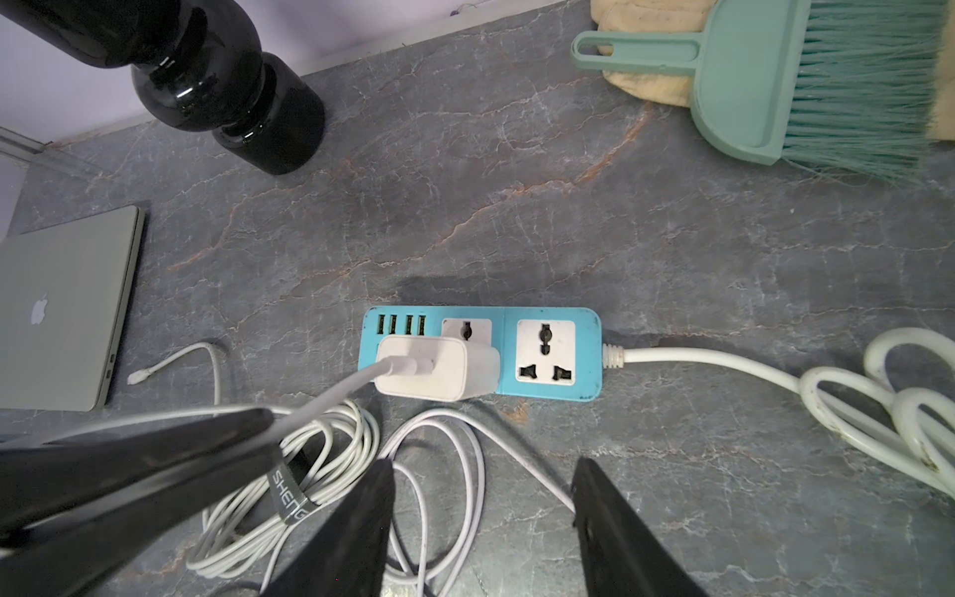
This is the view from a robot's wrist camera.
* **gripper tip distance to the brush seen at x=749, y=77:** 258 millimeters
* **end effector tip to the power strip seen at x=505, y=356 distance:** 107 millimeters
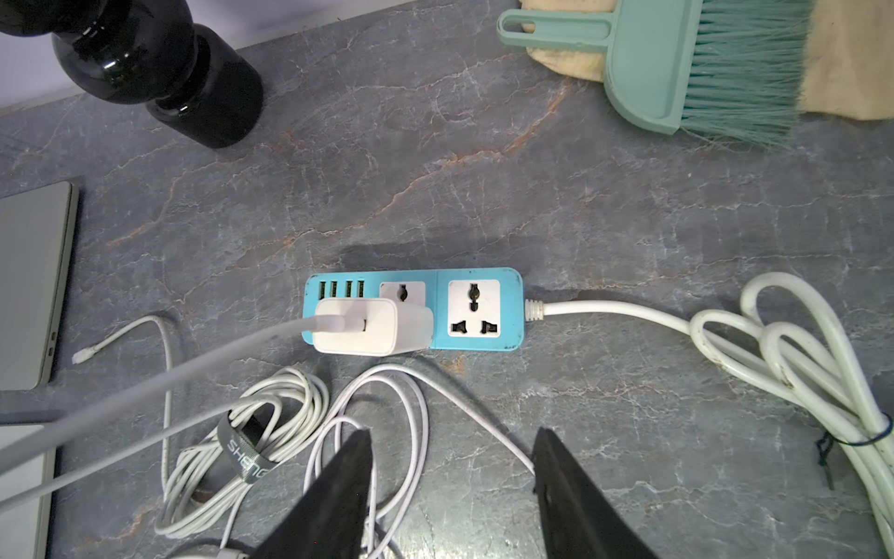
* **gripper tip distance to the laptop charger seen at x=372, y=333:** 71 millimeters
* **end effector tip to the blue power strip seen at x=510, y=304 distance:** 112 millimeters
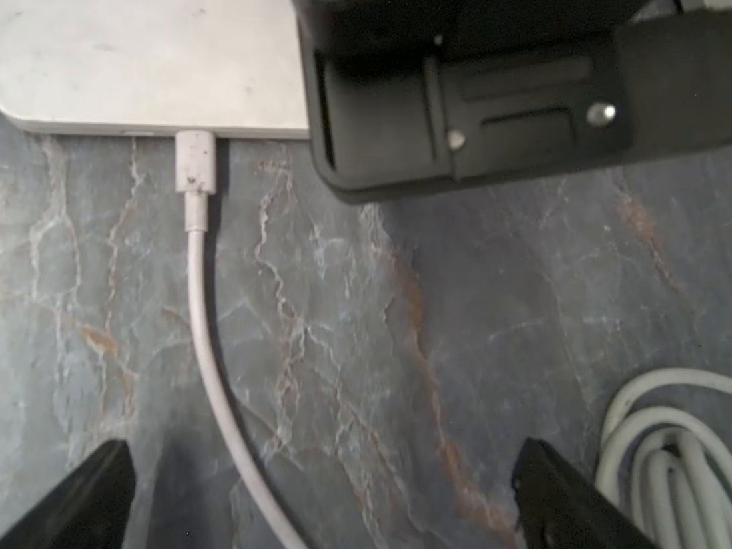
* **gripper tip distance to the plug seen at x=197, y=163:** 77 millimeters
